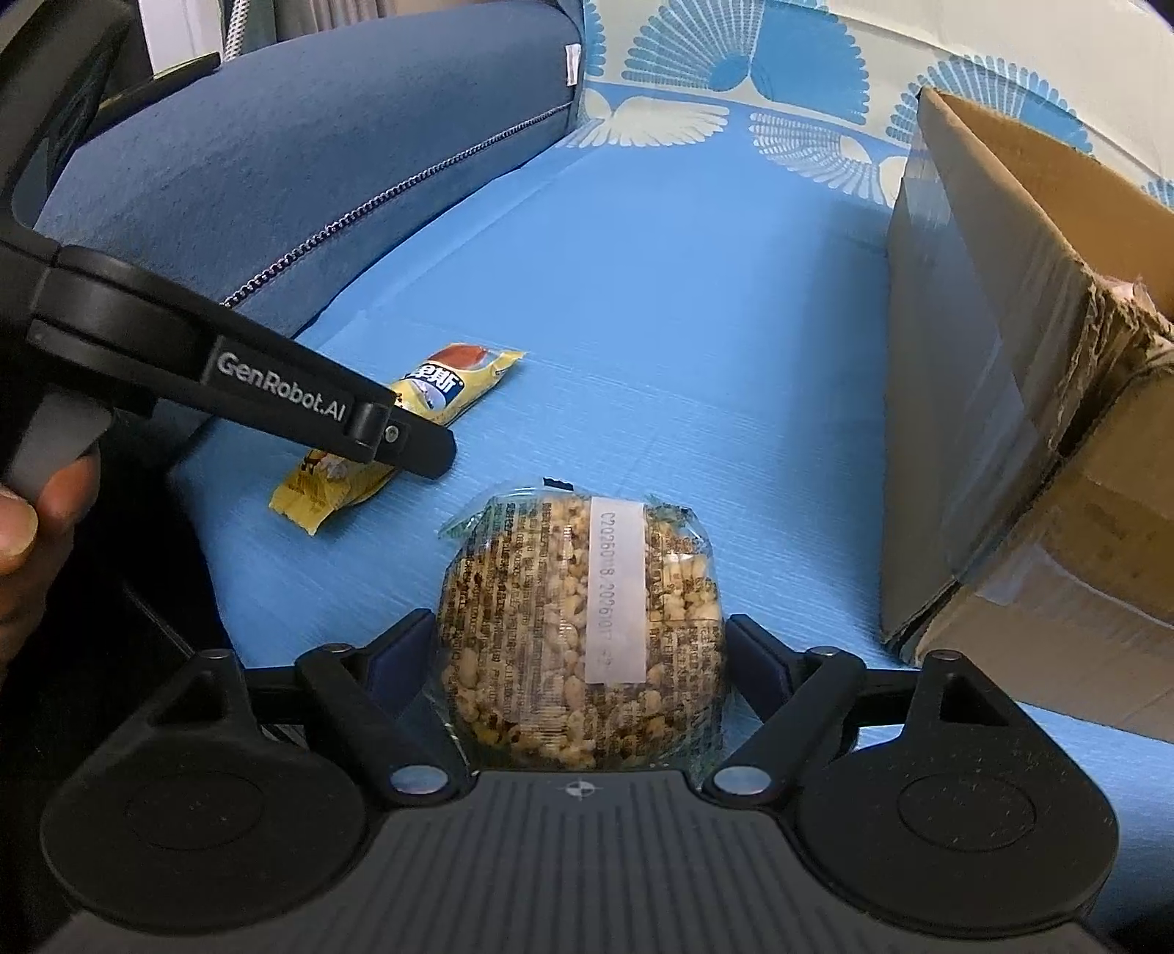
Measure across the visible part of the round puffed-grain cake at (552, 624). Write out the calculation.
Actual span: about 6.7 cm
Edge pixels: (439, 624), (721, 624)
Span in the image = 721 - 439 = 282 px
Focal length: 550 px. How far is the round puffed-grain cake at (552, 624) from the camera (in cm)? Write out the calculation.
Distance = focal length * actual span / span in the image = 550 * 6.7 / 282 = 13.1 cm
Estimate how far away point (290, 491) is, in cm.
18.4
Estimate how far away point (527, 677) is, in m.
0.11
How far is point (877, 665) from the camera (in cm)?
15.3
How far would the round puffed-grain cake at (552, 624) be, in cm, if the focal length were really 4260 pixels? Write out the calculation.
Distance = focal length * actual span / span in the image = 4260 * 6.7 / 282 = 101.2 cm
